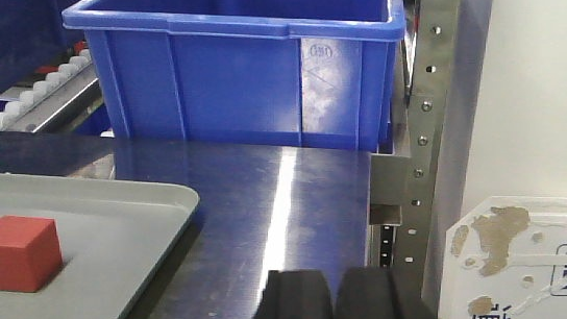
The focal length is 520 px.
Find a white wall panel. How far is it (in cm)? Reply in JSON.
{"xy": [542, 295], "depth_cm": 84.4}
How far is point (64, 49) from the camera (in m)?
0.84
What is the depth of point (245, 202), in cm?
45.2
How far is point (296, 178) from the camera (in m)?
0.50
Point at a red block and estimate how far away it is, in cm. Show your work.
Location: (26, 252)
Edges: (31, 217), (31, 292)
Span in the image = 292 − 217 = 75 px
Real span ≈ 4.8 cm
Depth = focal length × real span / span in the image = 520 × 4.8 / 75 = 33.3 cm
